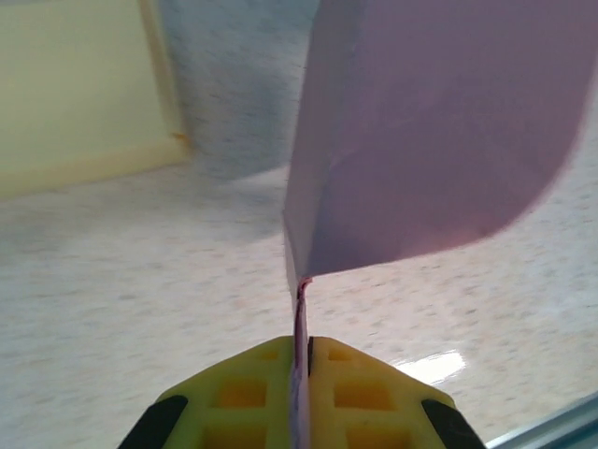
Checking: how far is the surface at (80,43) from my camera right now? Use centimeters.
21.8 centimeters
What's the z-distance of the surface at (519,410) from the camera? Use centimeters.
28.3 centimeters
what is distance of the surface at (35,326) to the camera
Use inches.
9.4 inches
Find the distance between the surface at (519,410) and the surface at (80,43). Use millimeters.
404 millimeters
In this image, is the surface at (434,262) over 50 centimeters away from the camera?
no
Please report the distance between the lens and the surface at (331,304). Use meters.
0.270 meters
